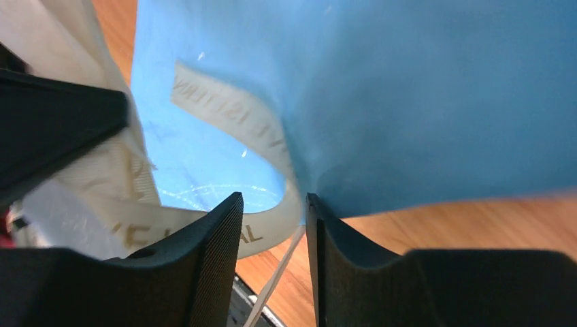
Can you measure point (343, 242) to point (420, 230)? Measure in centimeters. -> 13 cm
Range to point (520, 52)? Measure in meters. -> 0.13 m
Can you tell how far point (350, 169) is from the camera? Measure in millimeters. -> 183 mm
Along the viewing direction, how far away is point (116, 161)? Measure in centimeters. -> 10 cm
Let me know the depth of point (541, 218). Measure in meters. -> 0.15 m
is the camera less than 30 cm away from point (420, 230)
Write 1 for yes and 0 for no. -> 1
